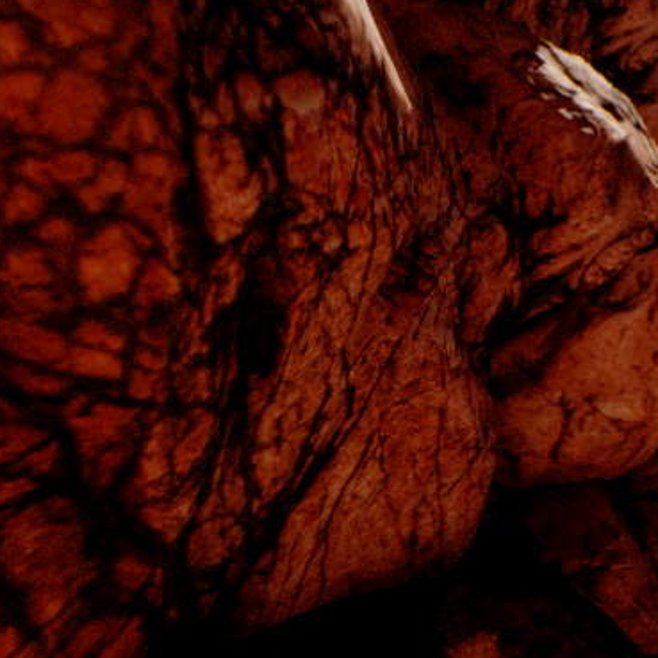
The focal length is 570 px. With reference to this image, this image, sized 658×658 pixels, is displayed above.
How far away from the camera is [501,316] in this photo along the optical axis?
1584 cm

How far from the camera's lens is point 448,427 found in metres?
13.4

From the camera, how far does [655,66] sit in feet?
94.8

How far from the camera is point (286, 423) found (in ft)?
30.6

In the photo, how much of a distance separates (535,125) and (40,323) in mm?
13406

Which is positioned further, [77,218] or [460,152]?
[460,152]

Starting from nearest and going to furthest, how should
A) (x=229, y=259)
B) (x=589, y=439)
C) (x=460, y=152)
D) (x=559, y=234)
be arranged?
1. (x=229, y=259)
2. (x=460, y=152)
3. (x=559, y=234)
4. (x=589, y=439)

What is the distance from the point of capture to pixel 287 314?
770 cm

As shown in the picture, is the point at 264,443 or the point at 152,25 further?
the point at 264,443

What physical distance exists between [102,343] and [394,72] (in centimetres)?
614

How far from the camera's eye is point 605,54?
2640cm

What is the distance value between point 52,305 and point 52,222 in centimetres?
73

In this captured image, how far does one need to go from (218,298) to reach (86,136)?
1894 mm

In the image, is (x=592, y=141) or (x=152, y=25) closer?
(x=152, y=25)

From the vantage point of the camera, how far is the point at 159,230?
560 centimetres

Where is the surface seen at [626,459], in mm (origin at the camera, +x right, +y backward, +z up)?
(11734, -21233, -5173)

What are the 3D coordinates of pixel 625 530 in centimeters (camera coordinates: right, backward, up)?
(1076, -1924, -734)

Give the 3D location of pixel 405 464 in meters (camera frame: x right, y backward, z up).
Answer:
(1.83, -13.01, -3.24)

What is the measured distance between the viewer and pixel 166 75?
5.40 m

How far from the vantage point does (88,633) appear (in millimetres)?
7142

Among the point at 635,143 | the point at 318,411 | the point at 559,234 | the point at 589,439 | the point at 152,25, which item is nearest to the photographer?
the point at 152,25

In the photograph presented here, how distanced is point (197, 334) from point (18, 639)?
4.03 m

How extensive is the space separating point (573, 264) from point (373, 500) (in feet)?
28.7
